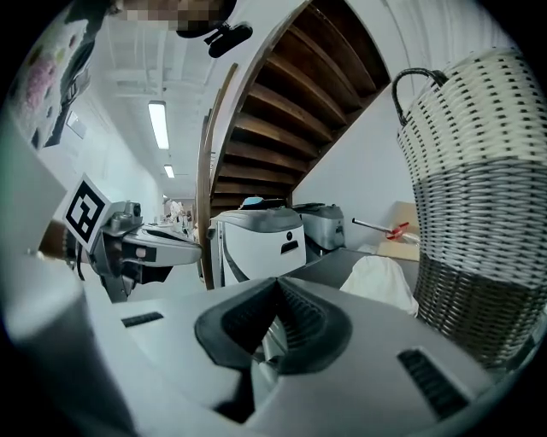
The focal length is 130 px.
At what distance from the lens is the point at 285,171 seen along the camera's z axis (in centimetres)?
178.9

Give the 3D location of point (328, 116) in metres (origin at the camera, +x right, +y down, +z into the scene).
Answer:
(0.554, -1.084, 1.157)

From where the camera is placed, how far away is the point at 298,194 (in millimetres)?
2019

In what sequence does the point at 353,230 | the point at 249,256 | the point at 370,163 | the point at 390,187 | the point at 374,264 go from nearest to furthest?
1. the point at 374,264
2. the point at 249,256
3. the point at 390,187
4. the point at 370,163
5. the point at 353,230

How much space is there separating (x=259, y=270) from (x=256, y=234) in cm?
18.8

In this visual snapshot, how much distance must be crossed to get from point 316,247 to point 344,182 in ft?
2.936

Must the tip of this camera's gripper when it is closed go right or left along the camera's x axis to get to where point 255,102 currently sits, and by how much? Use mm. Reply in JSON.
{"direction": "left", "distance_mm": 169}

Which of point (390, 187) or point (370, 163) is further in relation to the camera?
point (370, 163)

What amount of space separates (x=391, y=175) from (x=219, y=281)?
1868 millimetres

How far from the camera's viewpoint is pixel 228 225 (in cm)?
70.3

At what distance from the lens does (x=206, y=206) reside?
1410 millimetres

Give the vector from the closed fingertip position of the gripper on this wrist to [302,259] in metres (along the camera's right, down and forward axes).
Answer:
(0.172, 0.257, 0.740)

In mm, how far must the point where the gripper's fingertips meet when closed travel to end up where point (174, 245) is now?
122

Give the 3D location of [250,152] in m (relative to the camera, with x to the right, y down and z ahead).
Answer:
(-0.284, -0.651, 1.245)

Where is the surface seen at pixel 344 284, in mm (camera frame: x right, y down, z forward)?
(192, 202, 320)

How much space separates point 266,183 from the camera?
6.160 feet

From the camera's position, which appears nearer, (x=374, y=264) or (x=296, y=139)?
(x=374, y=264)

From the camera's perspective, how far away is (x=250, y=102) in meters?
0.818

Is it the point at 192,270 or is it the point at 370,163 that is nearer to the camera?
the point at 370,163

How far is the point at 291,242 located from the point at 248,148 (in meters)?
1.041

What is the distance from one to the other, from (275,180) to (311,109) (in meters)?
0.974

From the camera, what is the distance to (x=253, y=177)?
5.020ft

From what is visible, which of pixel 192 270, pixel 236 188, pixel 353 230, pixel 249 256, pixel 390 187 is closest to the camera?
pixel 249 256

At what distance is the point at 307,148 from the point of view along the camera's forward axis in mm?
1466

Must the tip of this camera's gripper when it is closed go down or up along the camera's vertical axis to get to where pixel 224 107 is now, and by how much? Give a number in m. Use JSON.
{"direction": "up", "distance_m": 1.121}

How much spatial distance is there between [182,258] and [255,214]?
1.814ft

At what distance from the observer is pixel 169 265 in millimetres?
123
